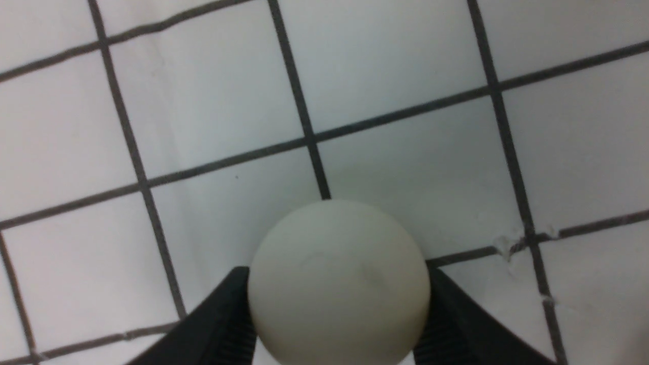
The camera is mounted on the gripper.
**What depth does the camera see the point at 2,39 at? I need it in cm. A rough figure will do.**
About 13 cm.

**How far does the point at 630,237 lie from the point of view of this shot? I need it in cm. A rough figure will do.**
About 11 cm.

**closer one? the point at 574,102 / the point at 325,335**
The point at 325,335.

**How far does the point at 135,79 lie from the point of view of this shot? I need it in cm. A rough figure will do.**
About 12 cm.

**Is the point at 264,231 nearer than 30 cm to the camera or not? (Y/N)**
Y.

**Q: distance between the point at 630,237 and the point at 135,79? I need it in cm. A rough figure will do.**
About 13 cm.

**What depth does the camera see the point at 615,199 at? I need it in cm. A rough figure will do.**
About 11 cm.

